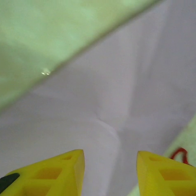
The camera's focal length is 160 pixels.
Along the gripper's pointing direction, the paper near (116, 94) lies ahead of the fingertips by 10 centimeters.
